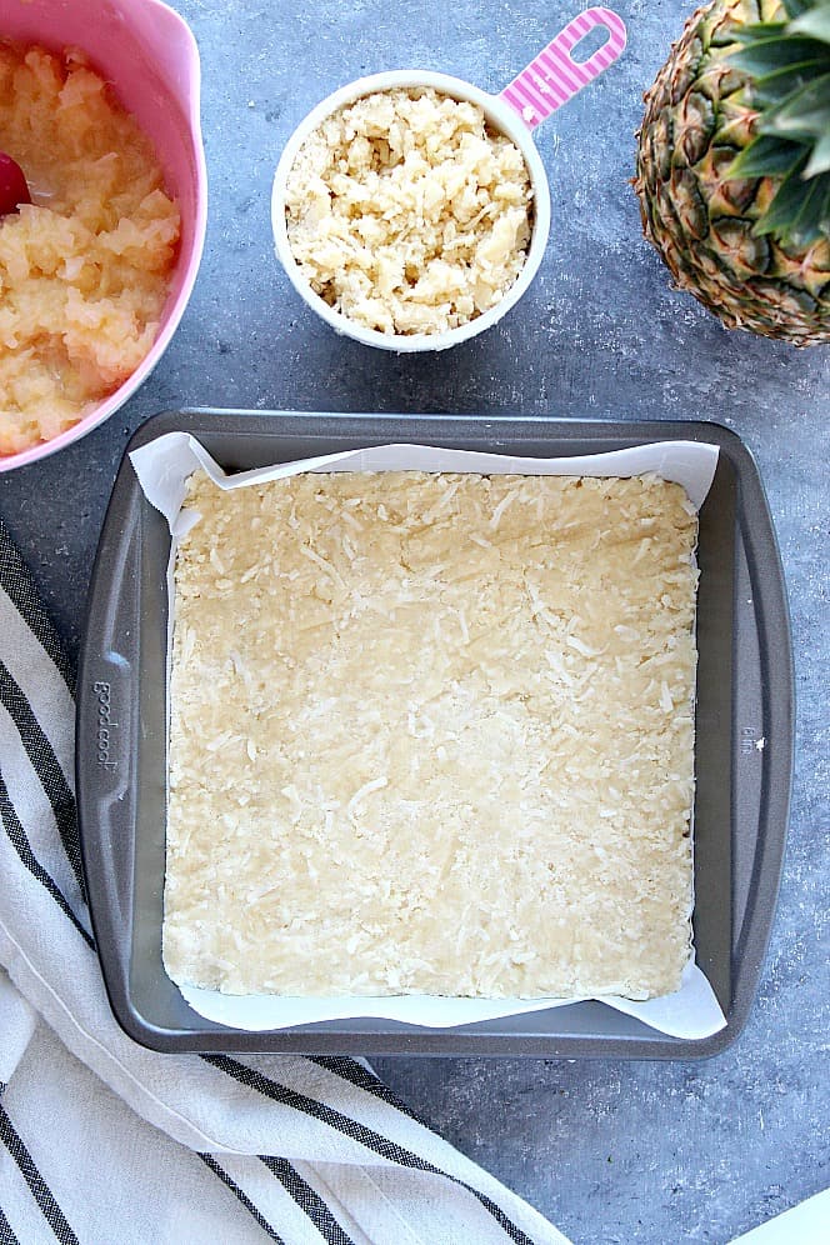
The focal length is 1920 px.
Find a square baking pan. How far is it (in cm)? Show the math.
Pixel: (721, 740)
Edge pixels: (76, 750), (791, 730)
Apparent span = √((791 - 76)² + (750 - 730)²) = 715 px
Real span ≈ 27.5 cm
Distance = focal length · real span / apparent span = 1920 · 27.5 / 715 = 73.8 cm
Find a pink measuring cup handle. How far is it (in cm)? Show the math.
Pixel: (563, 68)
Edge pixels: (514, 111), (619, 16)
Apparent span = √((619 - 514)² + (111 - 16)²) = 142 px
Real span ≈ 5.5 cm
Distance = focal length · real span / apparent span = 1920 · 5.5 / 142 = 74.4 cm
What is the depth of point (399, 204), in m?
0.716
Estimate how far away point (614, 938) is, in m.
0.769
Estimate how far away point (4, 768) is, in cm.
78.5
